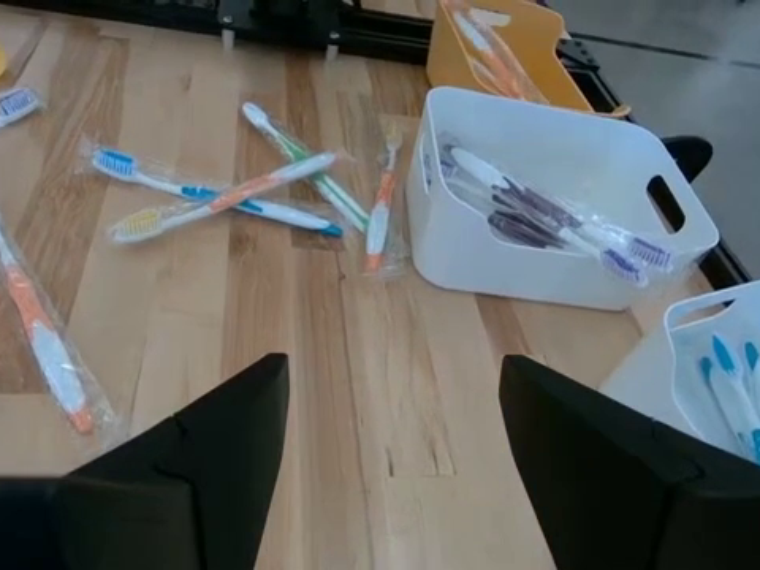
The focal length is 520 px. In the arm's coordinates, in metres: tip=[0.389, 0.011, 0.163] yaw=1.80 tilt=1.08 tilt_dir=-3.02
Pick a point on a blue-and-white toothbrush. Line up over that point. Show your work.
Blue-and-white toothbrush: at (116, 163)
Spot straight below the gripper: (294, 568)
Error right in the picture ≈ -0.150 m
Error up in the picture ≈ 0.256 m
Picture right, in the arm's axes = (cos(yaw), sin(yaw)) = (cos(1.80), sin(1.80)) = (-0.227, 0.974)
Picture up, in the arm's axes = (-sin(yaw), cos(yaw)) = (-0.974, -0.227)
Move = error right × picture right + error up × picture up = -0.150 × (-0.227, 0.974) + 0.256 × (-0.974, -0.227) = (-0.215, -0.204) m
New position = tip + move = (0.389, 0.011) + (-0.215, -0.204) = (0.174, -0.193) m
Length of the move = √((-0.215)² + (-0.204)²) = 0.296 m
Lined up to begin with (within 0.02 m)? 0.296 ≥ 0.02, so no
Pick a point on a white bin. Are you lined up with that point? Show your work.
White bin: at (588, 157)
Spot straight below the gripper: (294, 568)
Error right in the picture ≈ 0.218 m
Error up in the picture ≈ 0.303 m
Picture right, in the arm's axes = (cos(yaw), sin(yaw)) = (cos(1.80), sin(1.80)) = (-0.227, 0.974)
Picture up, in the arm's axes = (-sin(yaw), cos(yaw)) = (-0.974, -0.227)
Move = error right × picture right + error up × picture up = 0.218 × (-0.227, 0.974) + 0.303 × (-0.974, -0.227) = (-0.345, 0.144) m
New position = tip + move = (0.389, 0.011) + (-0.345, 0.144) = (0.044, 0.155) m
Length of the move = √((-0.345)² + 0.144²) = 0.374 m
Lined up (within 0.02 m)? 0.374 ≥ 0.02, so no
